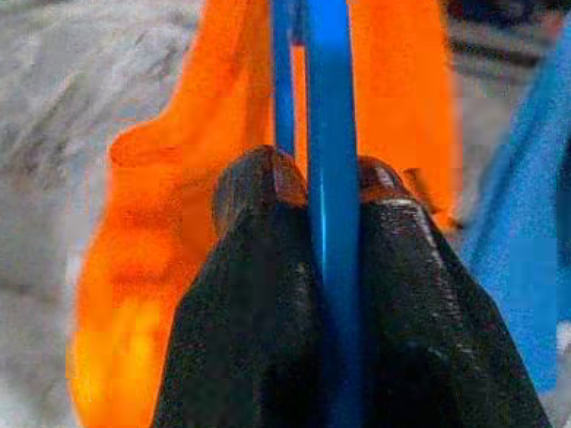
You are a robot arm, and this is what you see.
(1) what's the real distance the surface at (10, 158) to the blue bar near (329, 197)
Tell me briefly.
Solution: About 47.4 in apart.
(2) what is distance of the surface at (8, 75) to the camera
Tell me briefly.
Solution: Roughly 52.6 in from the viewpoint.
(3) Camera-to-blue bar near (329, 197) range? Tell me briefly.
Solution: It's 2.7 in away.
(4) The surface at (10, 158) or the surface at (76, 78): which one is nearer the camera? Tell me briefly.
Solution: The surface at (10, 158) is in front.
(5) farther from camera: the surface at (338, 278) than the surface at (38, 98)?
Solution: No
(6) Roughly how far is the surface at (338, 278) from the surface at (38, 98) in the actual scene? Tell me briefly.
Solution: Close to 53.6 in.
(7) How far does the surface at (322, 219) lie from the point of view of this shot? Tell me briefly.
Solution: Close to 2.7 in.
